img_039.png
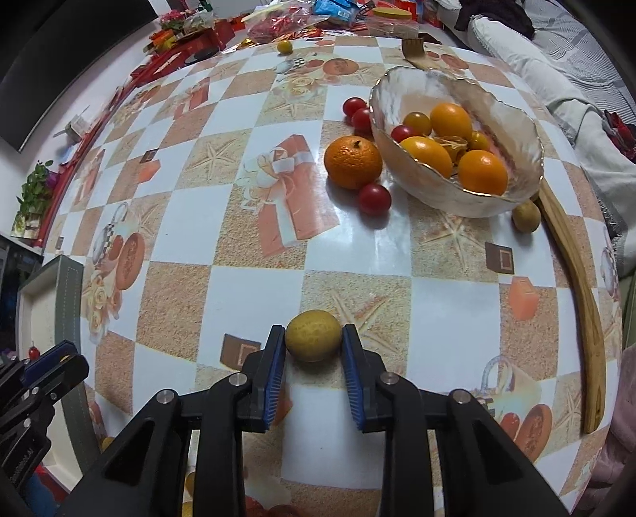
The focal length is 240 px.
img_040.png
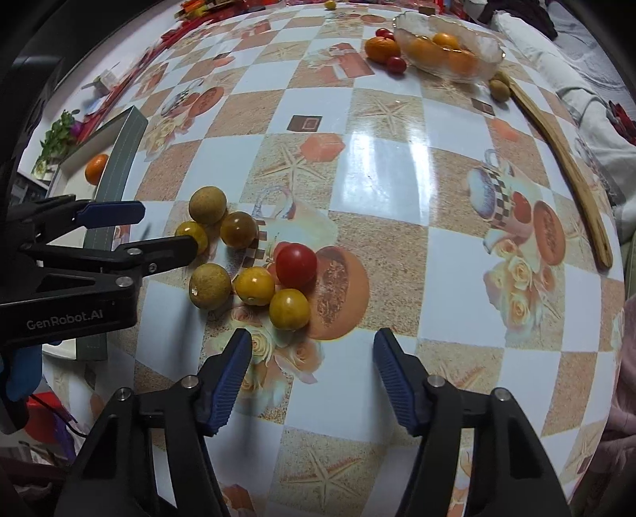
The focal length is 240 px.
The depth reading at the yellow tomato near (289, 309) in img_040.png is 4.7 in.
